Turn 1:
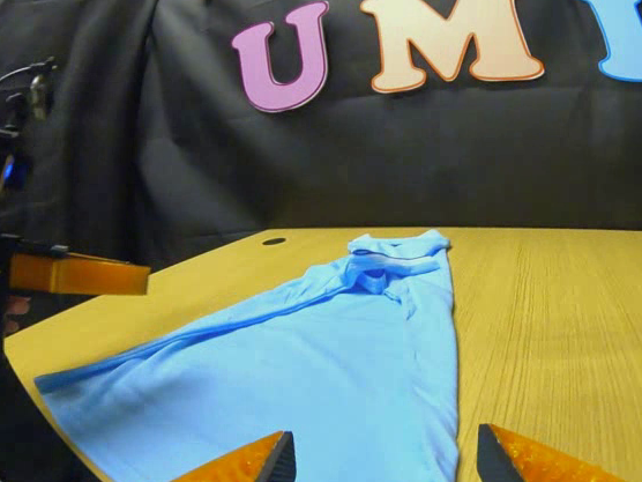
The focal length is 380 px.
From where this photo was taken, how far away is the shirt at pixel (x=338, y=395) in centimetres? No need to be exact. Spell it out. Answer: Twenty-six centimetres.
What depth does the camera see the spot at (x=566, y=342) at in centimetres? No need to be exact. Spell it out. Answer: Twenty-six centimetres.
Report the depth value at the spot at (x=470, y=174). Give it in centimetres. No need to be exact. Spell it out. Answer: Seventy-two centimetres.
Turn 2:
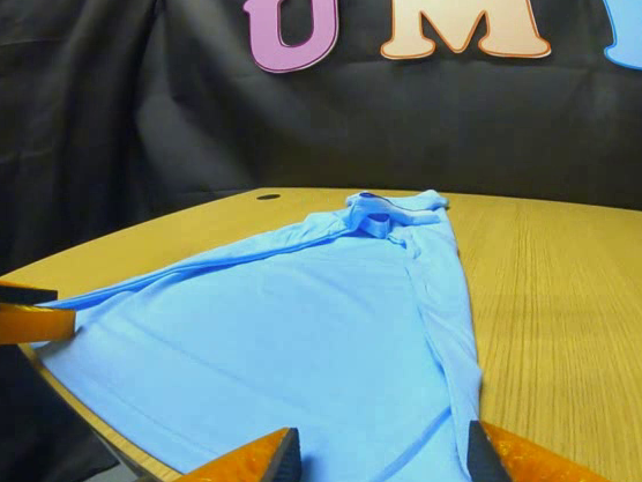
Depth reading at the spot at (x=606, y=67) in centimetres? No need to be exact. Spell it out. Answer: Fifty-one centimetres.
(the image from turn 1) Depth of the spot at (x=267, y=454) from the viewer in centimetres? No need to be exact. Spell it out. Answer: Twelve centimetres.
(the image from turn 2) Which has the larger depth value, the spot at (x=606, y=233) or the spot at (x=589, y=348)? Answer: The spot at (x=606, y=233).
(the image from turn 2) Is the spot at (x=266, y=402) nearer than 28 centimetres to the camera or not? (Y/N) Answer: Y.
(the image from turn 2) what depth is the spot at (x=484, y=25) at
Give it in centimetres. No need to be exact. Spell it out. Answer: Sixty-two centimetres.
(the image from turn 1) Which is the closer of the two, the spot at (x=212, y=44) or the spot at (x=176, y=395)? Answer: The spot at (x=176, y=395).
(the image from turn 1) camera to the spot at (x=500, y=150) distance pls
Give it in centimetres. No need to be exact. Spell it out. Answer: Sixty-seven centimetres.
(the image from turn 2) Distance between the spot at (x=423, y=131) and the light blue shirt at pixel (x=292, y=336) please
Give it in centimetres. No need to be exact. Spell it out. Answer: Sixty-six centimetres.
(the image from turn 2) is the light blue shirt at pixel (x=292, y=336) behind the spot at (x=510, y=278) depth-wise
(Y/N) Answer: N.
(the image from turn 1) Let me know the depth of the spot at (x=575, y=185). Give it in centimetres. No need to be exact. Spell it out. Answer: Sixty-one centimetres.
